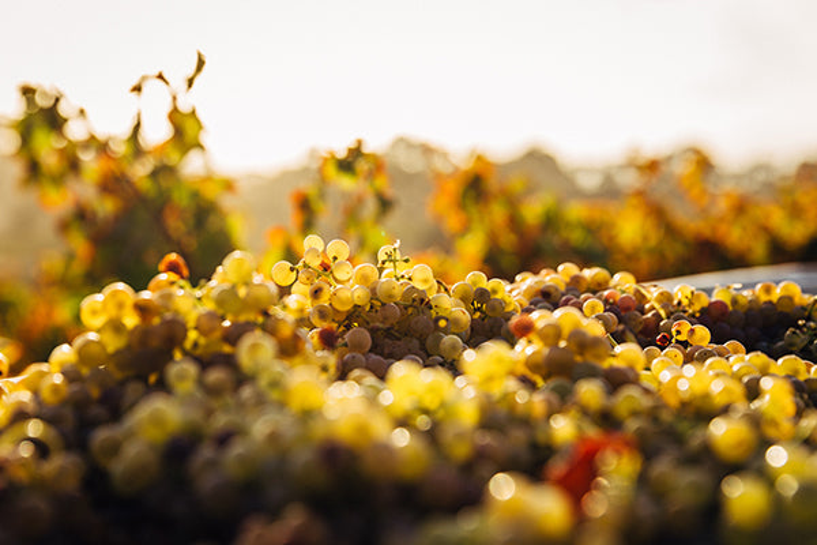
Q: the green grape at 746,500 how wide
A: About 1.5 cm.
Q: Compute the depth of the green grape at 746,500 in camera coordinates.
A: About 22.7 cm.
